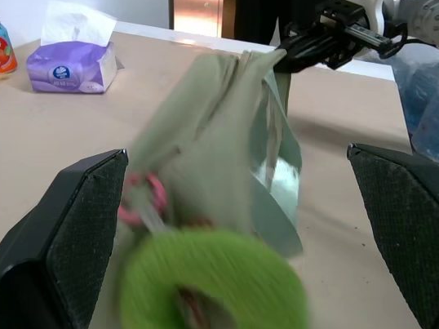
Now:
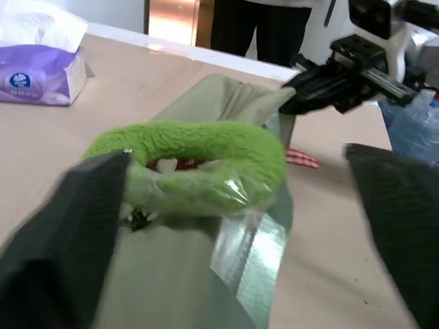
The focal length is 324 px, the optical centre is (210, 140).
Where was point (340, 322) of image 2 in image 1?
[338, 261]
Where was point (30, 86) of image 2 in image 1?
[70, 77]
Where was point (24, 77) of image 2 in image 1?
[65, 69]
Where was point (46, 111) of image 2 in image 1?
[84, 99]
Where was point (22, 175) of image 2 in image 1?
[66, 149]
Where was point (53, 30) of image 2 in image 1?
[86, 28]
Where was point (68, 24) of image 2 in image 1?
[99, 21]
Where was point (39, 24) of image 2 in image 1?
[75, 23]
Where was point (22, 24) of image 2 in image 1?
[61, 24]
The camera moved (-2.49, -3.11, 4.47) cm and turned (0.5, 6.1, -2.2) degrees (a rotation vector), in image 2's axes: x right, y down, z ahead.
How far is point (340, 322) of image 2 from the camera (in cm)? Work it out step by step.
Same point in image 1: (338, 261)
Lens distortion: small
Corrected for the turn = (338, 261) rotated by (-0.5, -6.1, 2.2) degrees = (295, 264)
Shift in y = 264 - 322 = -58 px
Pixels from centre = 264 - 140 = 124 px
Depth = (focal length · move down - pixels from centre · move ahead) / shift = (324 · (-3.11) - 124 · 4.47) / (-58) = (-1007.64 - 554.28) / (-58) = -1561.92 / (-58) = 26.9 cm
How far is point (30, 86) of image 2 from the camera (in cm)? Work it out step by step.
Same point in image 1: (70, 77)
Lens distortion: small
Corrected for the turn = (70, 77) rotated by (-0.5, -6.1, 2.2) degrees = (30, 70)
Shift in y = 70 - 86 = -16 px
Pixels from centre = 70 - 140 = -70 px
Depth = (focal length · move down - pixels from centre · move ahead) / shift = (324 · (-3.11) - (-70) · 4.47) / (-16) = (-1007.64 - (-312.9)) / (-16) = -694.74 / (-16) = 43.4 cm
